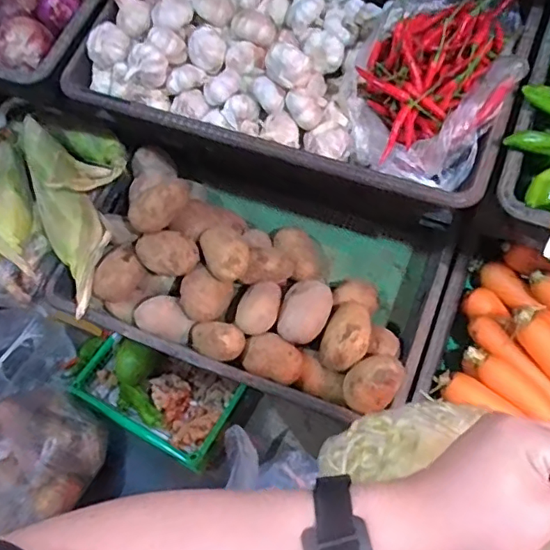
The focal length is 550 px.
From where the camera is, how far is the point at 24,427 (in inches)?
50.76

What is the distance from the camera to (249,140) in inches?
27.96

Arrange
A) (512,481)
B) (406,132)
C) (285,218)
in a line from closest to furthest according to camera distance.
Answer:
(512,481) < (406,132) < (285,218)

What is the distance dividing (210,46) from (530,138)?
1.397 feet

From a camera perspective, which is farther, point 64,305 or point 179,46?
point 64,305

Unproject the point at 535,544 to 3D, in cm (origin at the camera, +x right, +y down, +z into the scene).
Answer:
(14.2, 14.7, 30.0)

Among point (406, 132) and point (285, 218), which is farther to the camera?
point (285, 218)

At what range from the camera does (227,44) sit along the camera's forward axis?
752mm

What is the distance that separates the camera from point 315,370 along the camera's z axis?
0.81 metres

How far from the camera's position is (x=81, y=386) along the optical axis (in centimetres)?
144.4

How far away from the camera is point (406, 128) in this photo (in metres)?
0.66

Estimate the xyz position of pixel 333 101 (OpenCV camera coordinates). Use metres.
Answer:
(0.077, -0.229, 0.725)

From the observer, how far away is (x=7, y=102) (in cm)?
100.6

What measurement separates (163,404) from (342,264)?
667 mm

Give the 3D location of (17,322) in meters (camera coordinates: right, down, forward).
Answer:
(-0.641, 0.119, 1.366)

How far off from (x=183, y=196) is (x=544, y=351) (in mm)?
563

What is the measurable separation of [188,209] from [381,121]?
33.3 centimetres

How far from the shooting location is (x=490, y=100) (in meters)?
0.65

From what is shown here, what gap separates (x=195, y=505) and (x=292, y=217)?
2.437 feet

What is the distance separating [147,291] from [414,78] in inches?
20.66

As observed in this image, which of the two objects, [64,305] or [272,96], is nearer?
[272,96]

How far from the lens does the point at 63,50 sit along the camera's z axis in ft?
2.55

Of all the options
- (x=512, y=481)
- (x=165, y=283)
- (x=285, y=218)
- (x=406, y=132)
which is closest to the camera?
(x=512, y=481)
